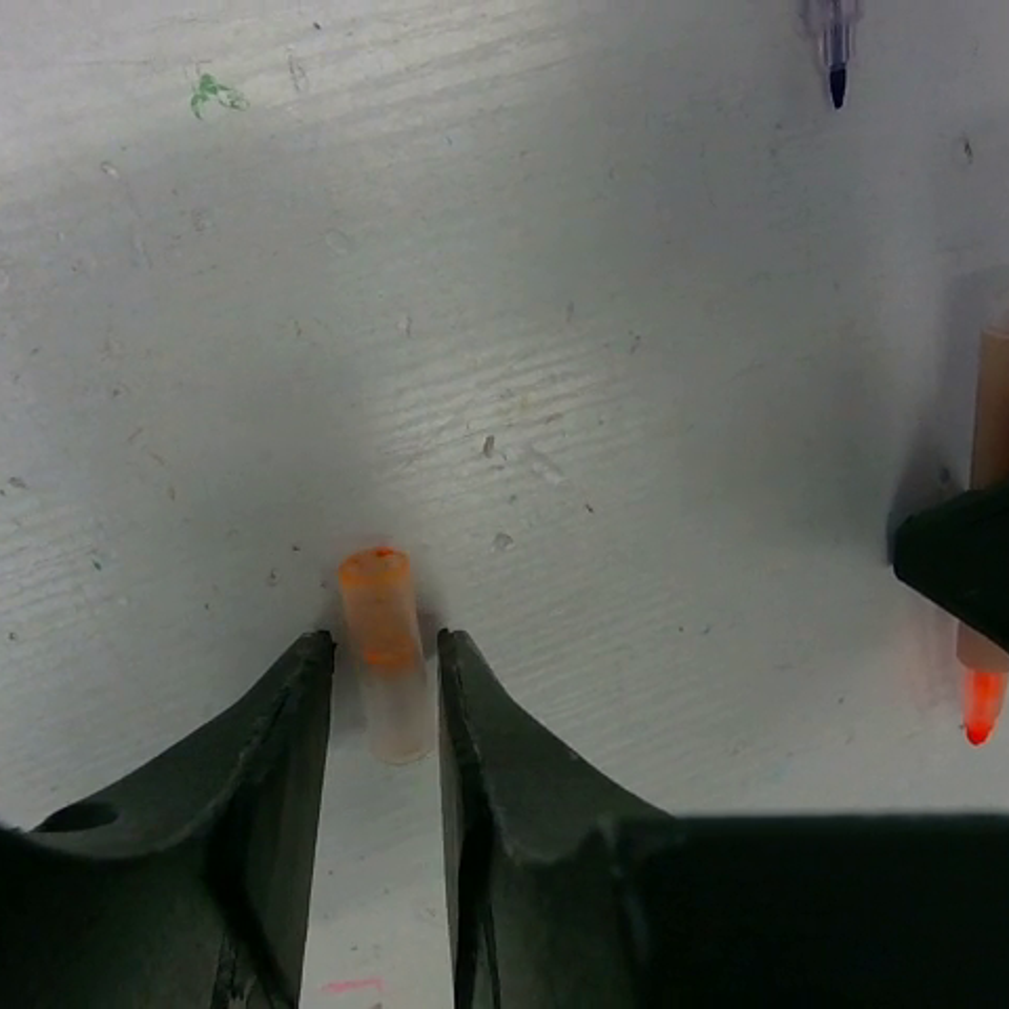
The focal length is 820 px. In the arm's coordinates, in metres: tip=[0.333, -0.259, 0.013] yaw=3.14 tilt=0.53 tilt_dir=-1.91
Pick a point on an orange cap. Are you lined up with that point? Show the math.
Orange cap: at (379, 600)
Going straight down, the gripper lands at: (392, 638)
Offset right in the picture ~ -0.002 m
Offset up in the picture ~ 0.008 m
Picture right, in the arm's axes = (cos(yaw), sin(yaw)) = (cos(3.14), sin(3.14)) = (-1.000, 0.002)
Picture up, in the arm's axes = (-sin(yaw), cos(yaw)) = (-0.002, -1.000)
Move = offset right * picture right + offset up * picture up = -0.002 * (-1.000, 0.002) + 0.008 * (-0.002, -1.000) = (0.002, -0.008) m
New position = tip + move = (0.333, -0.259) + (0.002, -0.008) = (0.335, -0.267) m
Distance to move = sqrt(0.002**2 + (-0.008)**2) = 0.008 m
Lined up (within 0.02 m)? 0.008 < 0.02, so yes
